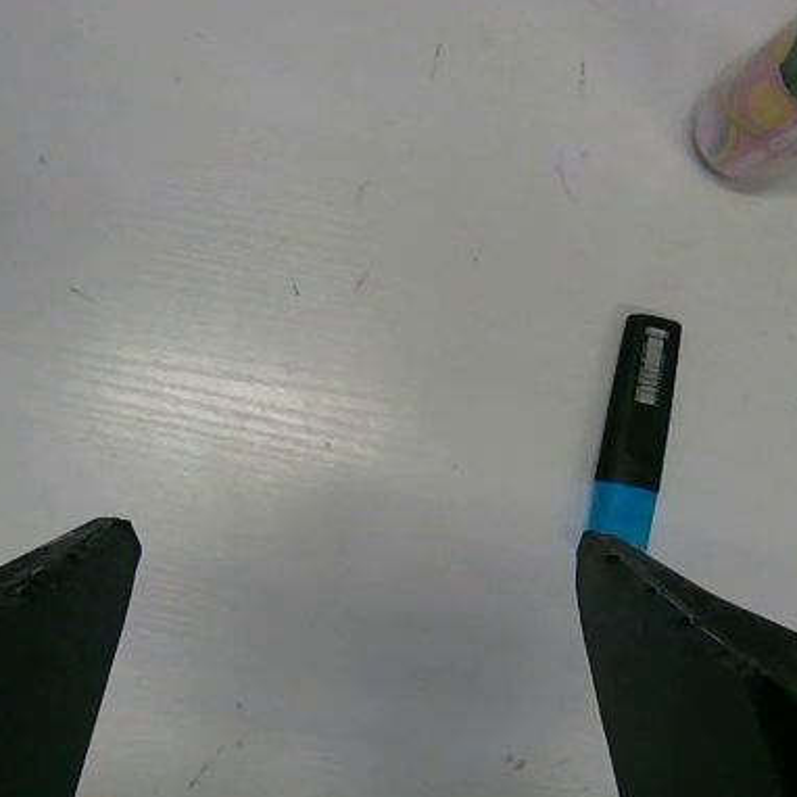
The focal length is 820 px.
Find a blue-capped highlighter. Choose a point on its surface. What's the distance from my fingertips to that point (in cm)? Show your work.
Where the fingertips would meet: at (350, 544), depth ≈ 14.9 cm
Blue-capped highlighter: at (631, 455), depth ≈ 33.7 cm
Ahead = object depth − fingertip depth = 33.7 − 14.9 = 18.8 cm
Right of the fingertips ≈ 10.8 cm
Down from the fingertips ≈ -1.5 cm
Total distance = √(ahead² + right² + down²) = √(18.8² + 10.8² + (-1.5)²) = 21.7 cm
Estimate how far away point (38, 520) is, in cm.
33.2
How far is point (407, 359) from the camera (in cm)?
34.5
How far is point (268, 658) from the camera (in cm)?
33.7
